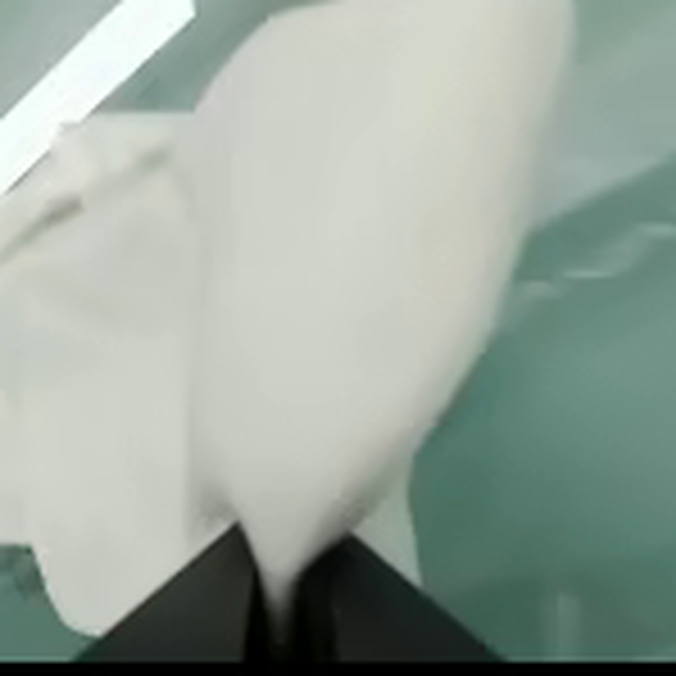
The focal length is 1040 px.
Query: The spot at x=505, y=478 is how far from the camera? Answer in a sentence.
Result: It's about 0.308 m away.
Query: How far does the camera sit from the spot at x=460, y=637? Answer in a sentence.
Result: It's 0.138 m away.
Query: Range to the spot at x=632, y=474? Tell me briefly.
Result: Roughly 0.286 m from the viewpoint.
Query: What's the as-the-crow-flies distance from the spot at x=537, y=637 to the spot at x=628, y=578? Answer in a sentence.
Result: The distance is about 0.034 m.
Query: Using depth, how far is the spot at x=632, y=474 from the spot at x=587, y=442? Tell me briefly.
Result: Just about 0.015 m.
